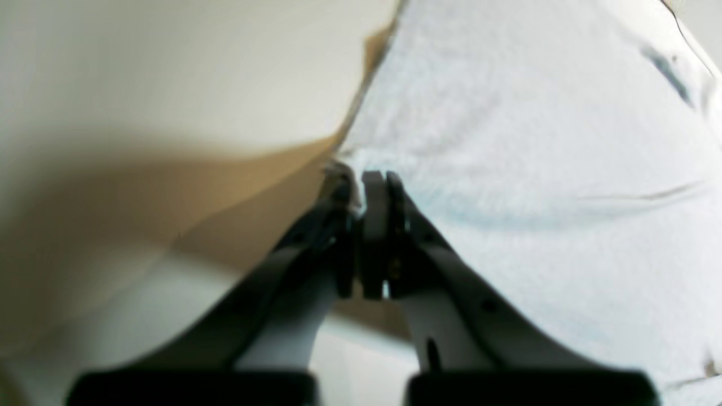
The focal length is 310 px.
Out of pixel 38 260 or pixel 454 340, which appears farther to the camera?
pixel 38 260

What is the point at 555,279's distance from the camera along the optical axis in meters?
0.233

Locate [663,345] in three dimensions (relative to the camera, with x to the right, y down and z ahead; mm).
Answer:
(244, 115, 248)

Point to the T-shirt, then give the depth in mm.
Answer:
(536, 169), 252 mm

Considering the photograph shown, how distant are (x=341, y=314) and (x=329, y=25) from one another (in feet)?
0.674

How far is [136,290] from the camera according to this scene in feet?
0.500

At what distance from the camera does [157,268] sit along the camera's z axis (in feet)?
0.518

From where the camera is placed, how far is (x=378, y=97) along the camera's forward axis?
0.738ft

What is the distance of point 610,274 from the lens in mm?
249

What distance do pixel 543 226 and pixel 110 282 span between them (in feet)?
0.921

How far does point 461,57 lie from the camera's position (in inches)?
10.35

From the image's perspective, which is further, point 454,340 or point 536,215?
point 536,215

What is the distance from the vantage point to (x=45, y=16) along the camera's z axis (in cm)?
17.4

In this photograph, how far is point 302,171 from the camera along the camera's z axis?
0.193 metres

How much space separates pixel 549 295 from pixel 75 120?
32.1cm

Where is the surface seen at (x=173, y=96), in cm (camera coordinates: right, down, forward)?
(-11.6, -6.6, 18.2)

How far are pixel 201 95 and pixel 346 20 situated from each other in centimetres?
12.4

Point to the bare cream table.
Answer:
(141, 85)
